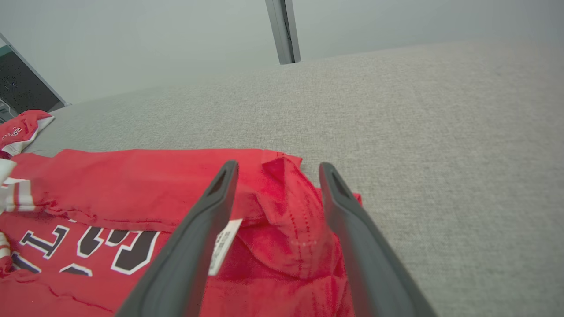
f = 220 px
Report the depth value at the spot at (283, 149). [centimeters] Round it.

19 cm

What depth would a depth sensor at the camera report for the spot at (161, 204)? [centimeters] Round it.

16 cm

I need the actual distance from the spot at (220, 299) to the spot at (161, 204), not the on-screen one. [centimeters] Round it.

9 cm

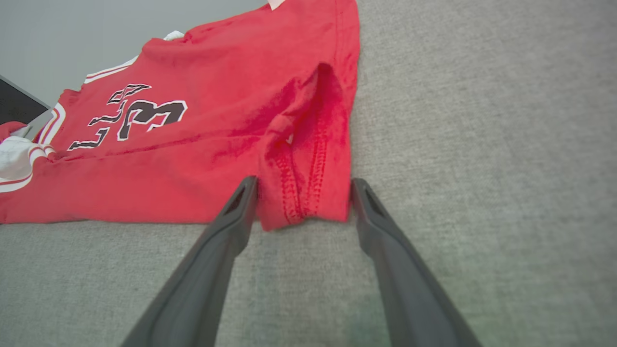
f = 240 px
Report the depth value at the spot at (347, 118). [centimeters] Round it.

12 cm

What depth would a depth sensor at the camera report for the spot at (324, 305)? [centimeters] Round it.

9 cm

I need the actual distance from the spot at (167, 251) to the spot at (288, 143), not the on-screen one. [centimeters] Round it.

9 cm

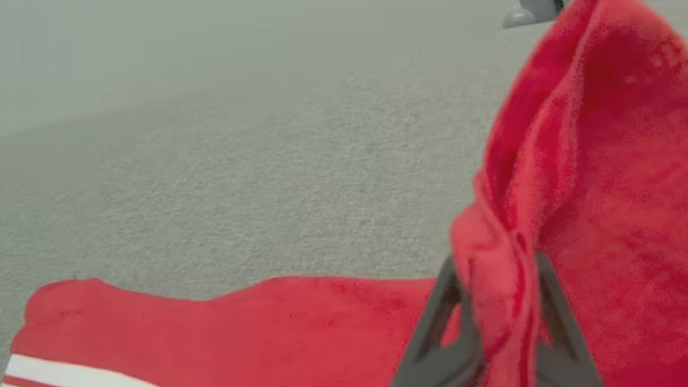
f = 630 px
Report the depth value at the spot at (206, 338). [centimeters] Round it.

24 cm

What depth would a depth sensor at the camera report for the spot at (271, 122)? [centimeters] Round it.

40 cm

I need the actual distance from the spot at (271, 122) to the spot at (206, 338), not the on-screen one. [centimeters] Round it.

18 cm

